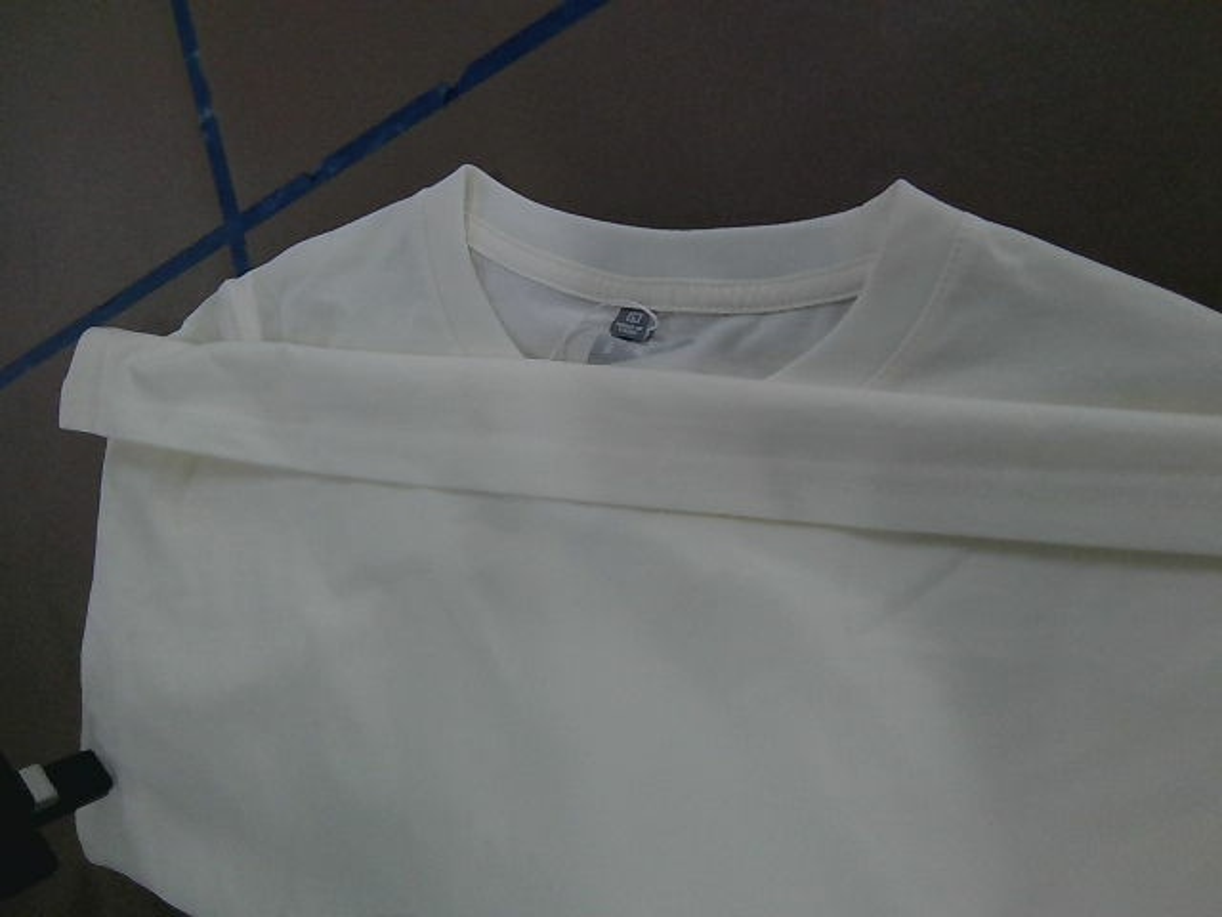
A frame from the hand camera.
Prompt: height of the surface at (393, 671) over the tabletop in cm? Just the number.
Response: 4.3

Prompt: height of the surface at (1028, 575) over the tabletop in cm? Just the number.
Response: 4.0

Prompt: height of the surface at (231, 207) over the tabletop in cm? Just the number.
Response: 0.0

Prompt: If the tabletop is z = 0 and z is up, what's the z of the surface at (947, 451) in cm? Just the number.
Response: 5.1

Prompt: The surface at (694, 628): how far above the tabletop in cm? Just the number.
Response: 4.5

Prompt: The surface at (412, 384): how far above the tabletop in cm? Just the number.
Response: 5.8

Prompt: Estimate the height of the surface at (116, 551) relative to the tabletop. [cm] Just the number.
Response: 4.2

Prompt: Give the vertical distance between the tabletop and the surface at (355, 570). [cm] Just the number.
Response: 4.4

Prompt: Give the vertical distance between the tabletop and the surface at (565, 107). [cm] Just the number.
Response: 0.0

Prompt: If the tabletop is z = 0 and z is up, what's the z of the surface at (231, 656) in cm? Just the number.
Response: 4.4

